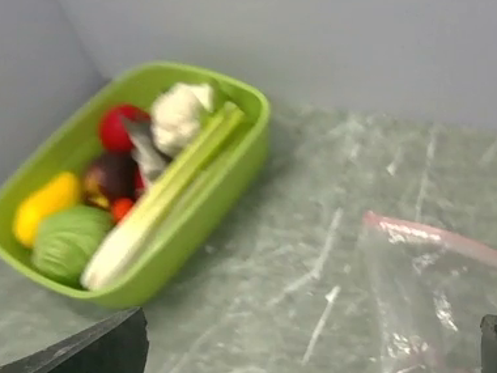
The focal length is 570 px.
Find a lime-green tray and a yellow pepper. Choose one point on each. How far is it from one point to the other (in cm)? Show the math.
Lime-green tray: at (72, 148), depth ≈ 79.7 cm
Yellow pepper: at (56, 198), depth ≈ 74.7 cm
Offset across the image ≈ 7.5 cm
Depth offset = 79.7 - 74.7 = 5.0 cm
Total distance = √(offset across the image² + depth offset²) = √(7.5² + 5.0²) = 9.0 cm
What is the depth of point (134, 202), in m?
0.754
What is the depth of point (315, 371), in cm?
59.7
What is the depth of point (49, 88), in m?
0.897
